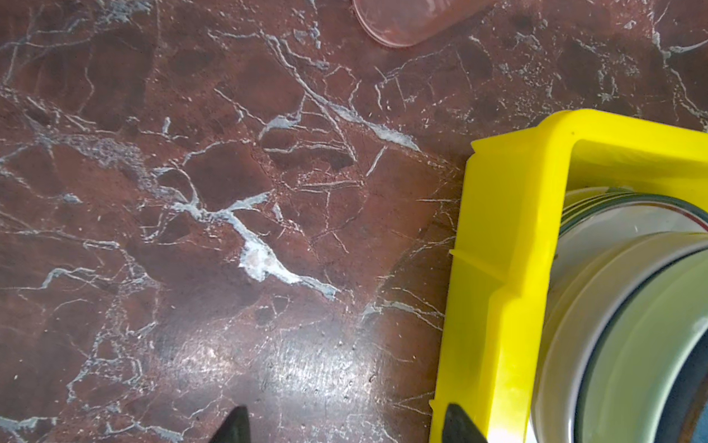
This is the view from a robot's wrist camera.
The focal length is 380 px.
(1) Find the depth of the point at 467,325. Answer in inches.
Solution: Close to 8.8 inches.
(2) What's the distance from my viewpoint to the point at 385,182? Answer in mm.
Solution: I'd estimate 247 millimeters.
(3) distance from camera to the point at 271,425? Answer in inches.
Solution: I'd estimate 9.9 inches.
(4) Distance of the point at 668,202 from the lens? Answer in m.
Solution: Close to 0.229 meters.
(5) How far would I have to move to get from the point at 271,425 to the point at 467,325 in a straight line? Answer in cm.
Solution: 14.2 centimeters or so.
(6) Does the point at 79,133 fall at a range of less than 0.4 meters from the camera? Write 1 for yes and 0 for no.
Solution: 1
